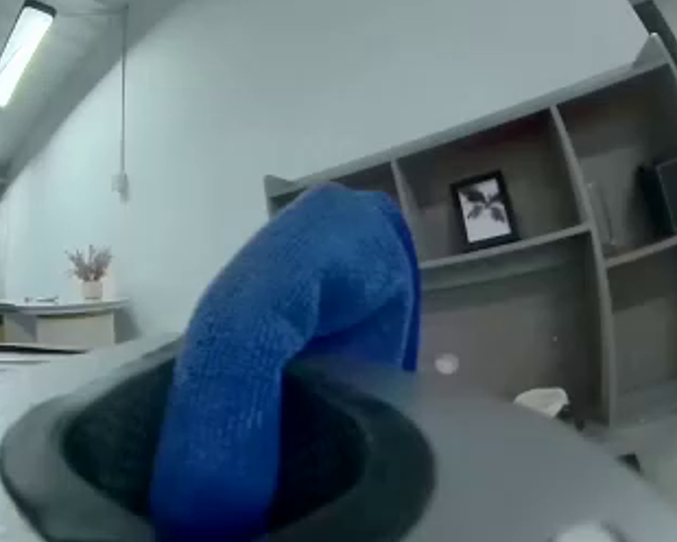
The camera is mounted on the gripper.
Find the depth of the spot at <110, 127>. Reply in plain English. 55.4 inches from the camera.
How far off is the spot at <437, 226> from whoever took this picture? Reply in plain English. Depth: 30.2 inches.
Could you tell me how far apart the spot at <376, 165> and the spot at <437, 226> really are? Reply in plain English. Around 8.2 inches, point to point.
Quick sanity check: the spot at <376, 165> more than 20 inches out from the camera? Yes
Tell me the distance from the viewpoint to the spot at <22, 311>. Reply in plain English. 32.8 inches from the camera.
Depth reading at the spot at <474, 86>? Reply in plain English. About 28.4 inches from the camera.
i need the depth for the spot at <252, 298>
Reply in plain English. Its depth is about 3.2 inches.
